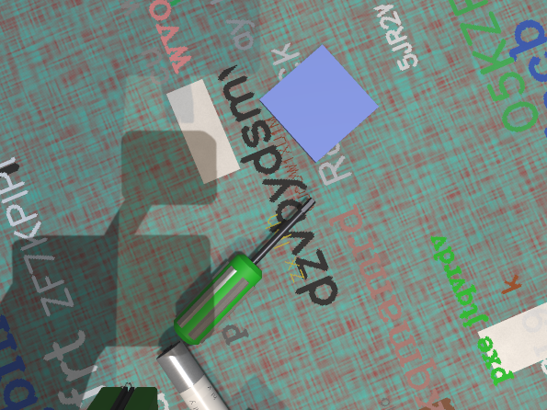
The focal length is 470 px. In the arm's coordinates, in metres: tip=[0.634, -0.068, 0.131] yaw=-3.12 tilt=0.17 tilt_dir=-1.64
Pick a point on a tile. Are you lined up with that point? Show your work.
Tile: at (318, 103)
Spot straight below the gripper: (195, 314)
Error right in the image ~ 0.075 m
Error up in the image ~ 0.130 m
Image right, in the arm's axes = (cos(yaw), sin(yaw)) = (cos(-3.12), sin(-3.12)) = (-1.000, -0.022)
Image up, in the arm's axes = (-sin(yaw), cos(yaw)) = (0.022, -1.000)
Move = error right * image right + error up * image up = 0.075 * (-1.000, -0.022) + 0.130 * (0.022, -1.000) = (-0.072, -0.132) m
Goal = tip + move = (0.634, -0.068) + (-0.072, -0.132) = (0.562, -0.200) m
Length of the move = sqrt((-0.072)**2 + (-0.132)**2) = 0.150 m
Lined up (within 0.02 m)? 0.150 >= 0.02, so no
